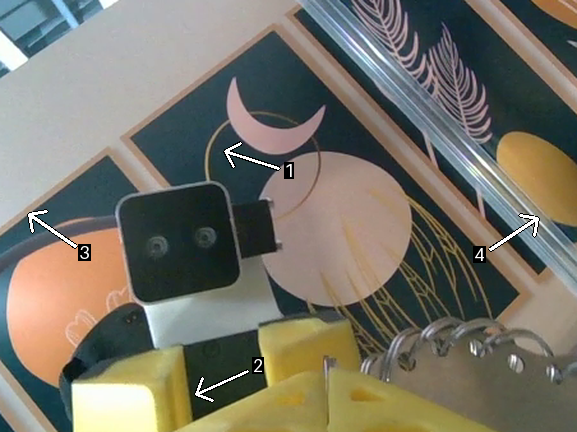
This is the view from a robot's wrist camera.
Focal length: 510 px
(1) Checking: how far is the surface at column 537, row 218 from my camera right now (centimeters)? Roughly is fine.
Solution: 79 cm
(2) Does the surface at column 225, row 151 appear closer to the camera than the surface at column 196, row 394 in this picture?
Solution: No
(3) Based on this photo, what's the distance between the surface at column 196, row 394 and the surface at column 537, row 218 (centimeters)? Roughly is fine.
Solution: 76 cm
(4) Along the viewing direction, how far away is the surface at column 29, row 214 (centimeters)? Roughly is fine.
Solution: 79 cm
